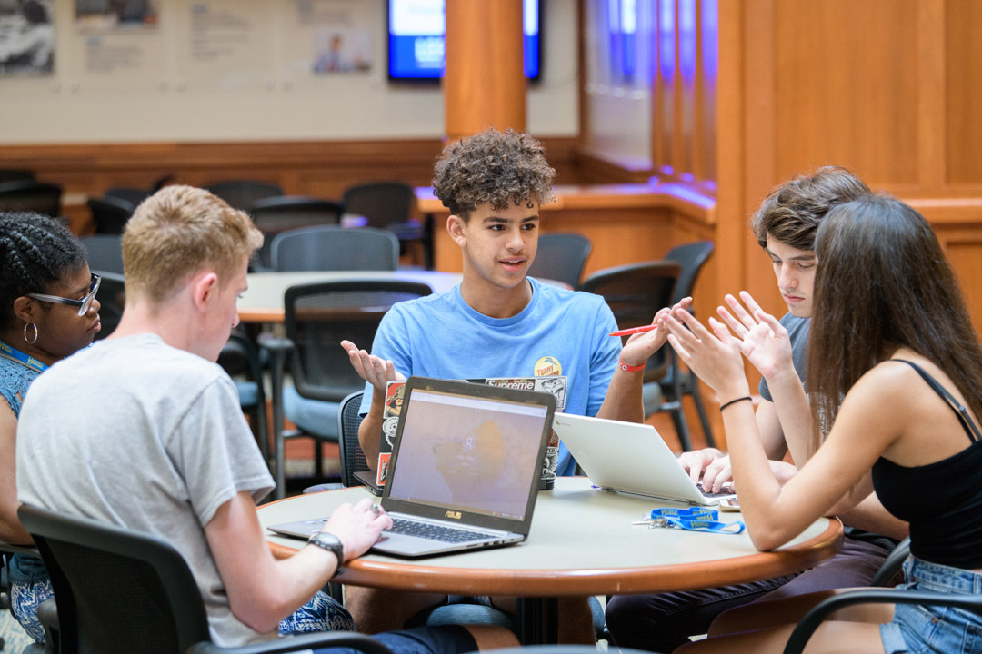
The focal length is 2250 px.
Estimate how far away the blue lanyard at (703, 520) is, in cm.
376.2
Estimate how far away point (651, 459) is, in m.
3.96
